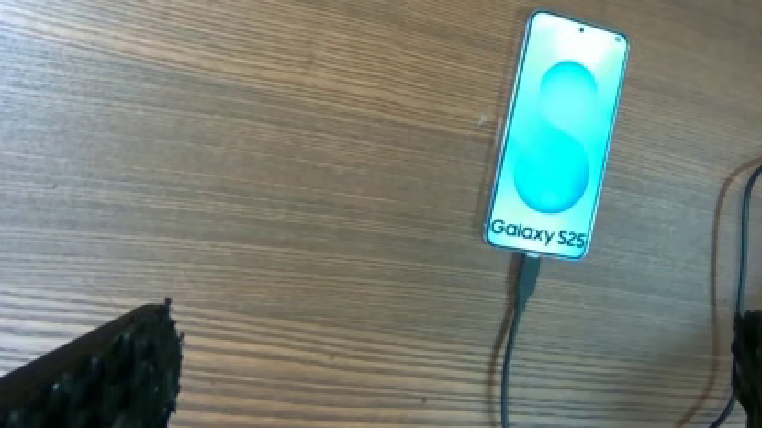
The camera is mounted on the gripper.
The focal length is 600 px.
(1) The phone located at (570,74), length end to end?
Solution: Probably 0.145 m.
